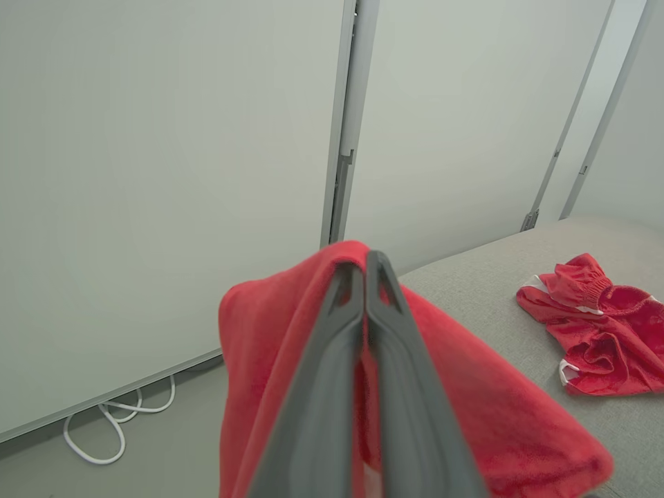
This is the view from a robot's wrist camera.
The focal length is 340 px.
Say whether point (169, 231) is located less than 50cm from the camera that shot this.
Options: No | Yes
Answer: No
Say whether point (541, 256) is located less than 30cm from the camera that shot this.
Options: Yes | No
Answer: No
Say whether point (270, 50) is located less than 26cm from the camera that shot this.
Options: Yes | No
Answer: No
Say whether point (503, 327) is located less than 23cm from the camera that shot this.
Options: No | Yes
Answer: No
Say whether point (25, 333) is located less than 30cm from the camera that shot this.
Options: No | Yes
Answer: No
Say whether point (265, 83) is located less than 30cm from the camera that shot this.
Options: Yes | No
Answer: No
